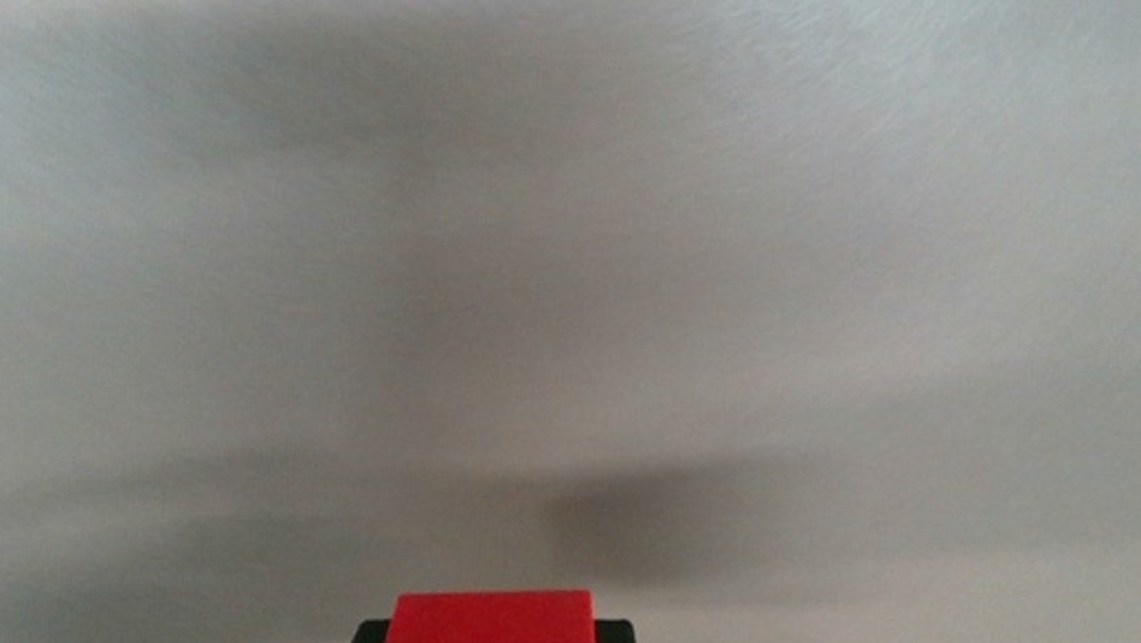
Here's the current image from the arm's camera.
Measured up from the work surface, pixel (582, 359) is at 0.00 m.
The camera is 0.17 m above the work surface.
